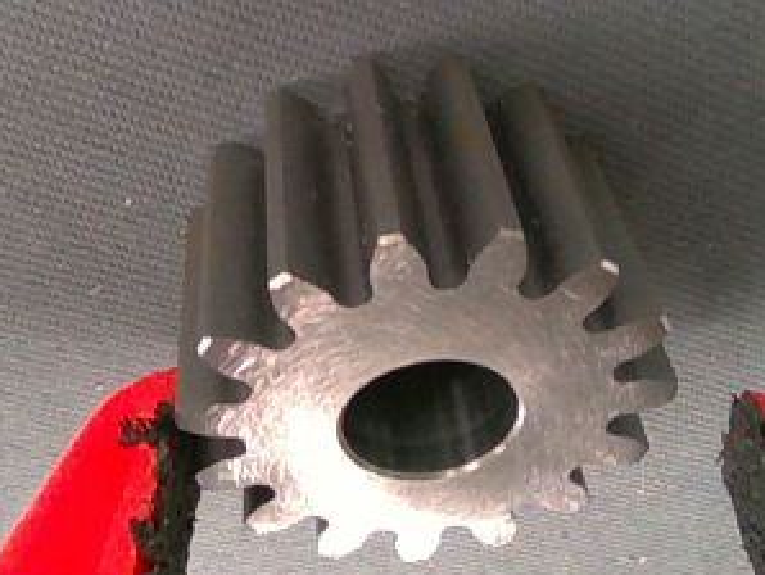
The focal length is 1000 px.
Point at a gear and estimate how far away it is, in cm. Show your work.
Position in the image: (424, 329)
Edge pixels: (178, 396), (625, 228)
Size in the image = sqrt((625 - 178)^2 + (396 - 228)^2) = 478 px
Real size: about 4.0 cm
Depth = focal length * real size / size in the image = 1000 * 4.0 / 478 = 8.4 cm
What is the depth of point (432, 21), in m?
0.087
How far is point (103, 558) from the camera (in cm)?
7.0
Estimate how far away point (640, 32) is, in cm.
9.0
